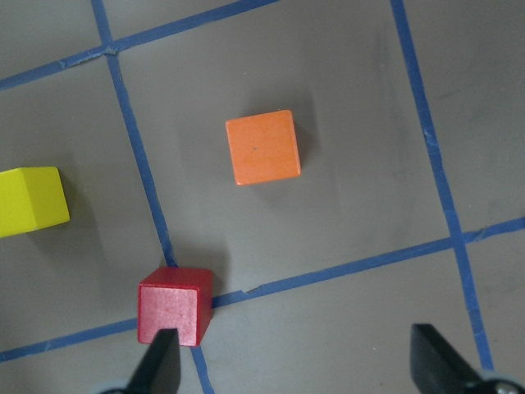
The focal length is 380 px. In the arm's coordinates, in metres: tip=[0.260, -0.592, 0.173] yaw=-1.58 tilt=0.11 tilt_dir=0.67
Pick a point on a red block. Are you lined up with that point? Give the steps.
Red block: pixel (174, 295)
Where the gripper would land: (292, 257)
Gap right in the picture: about -0.090 m
Gap up in the picture: about -0.019 m
Picture right, in the arm's axes = (cos(yaw), sin(yaw)) = (cos(-1.58), sin(-1.58)) = (-0.009, -1.000)
Picture up, in the arm's axes = (-sin(yaw), cos(yaw)) = (1.000, -0.009)
Move = gap right * picture right + gap up * picture up = -0.090 * (-0.009, -1.000) + (-0.019) * (1.000, -0.009) = (-0.018, 0.090) m
New position = tip + move = (0.260, -0.592) + (-0.018, 0.090) = (0.242, -0.502) m
Length of the move = sqrt((-0.018)^2 + 0.090^2) = 0.092 m
Lined up (within 0.02 m)? 0.092 >= 0.02, so no
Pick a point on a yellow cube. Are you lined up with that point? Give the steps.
Yellow cube: pixel (34, 204)
Where the gripper would land: (292, 257)
Gap right in the picture: about -0.199 m
Gap up in the picture: about 0.052 m
Picture right, in the arm's axes = (cos(yaw), sin(yaw)) = (cos(-1.58), sin(-1.58)) = (-0.009, -1.000)
Picture up, in the arm's axes = (-sin(yaw), cos(yaw)) = (1.000, -0.009)
Move = gap right * picture right + gap up * picture up = -0.199 * (-0.009, -1.000) + 0.052 * (1.000, -0.009) = (0.054, 0.199) m
New position = tip + move = (0.260, -0.592) + (0.054, 0.199) = (0.314, -0.393) m
Length of the move = sqrt(0.054^2 + 0.199^2) = 0.206 m
Lined up (within 0.02 m)? 0.206 >= 0.02, so no
